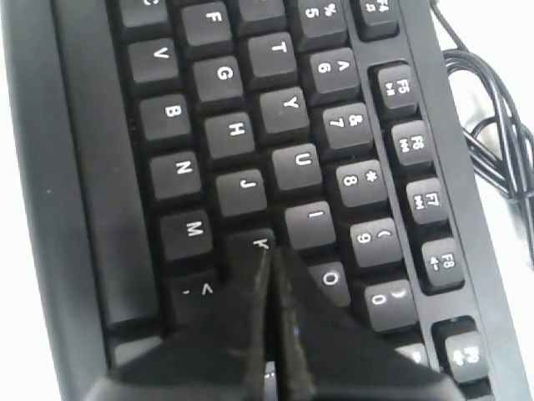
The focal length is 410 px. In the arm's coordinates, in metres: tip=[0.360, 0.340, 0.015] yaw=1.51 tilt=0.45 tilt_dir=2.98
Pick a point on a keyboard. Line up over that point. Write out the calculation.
Keyboard: pixel (206, 127)
Going straight down, the gripper lands at: (269, 294)
Error right in the picture ≈ -0.021 m
Error up in the picture ≈ 0.052 m
Picture right, in the arm's axes = (cos(yaw), sin(yaw)) = (cos(1.51), sin(1.51)) = (0.061, 0.998)
Picture up, in the arm's axes = (-sin(yaw), cos(yaw)) = (-0.998, 0.061)
Move = error right * picture right + error up * picture up = -0.021 * (0.061, 0.998) + 0.052 * (-0.998, 0.061) = (-0.053, -0.018) m
New position = tip + move = (0.360, 0.340) + (-0.053, -0.018) = (0.307, 0.322) m
Distance to move = sqrt((-0.053)^2 + (-0.018)^2) = 0.056 m
Lined up already (within 0.02 m)? 0.056 >= 0.02, so no
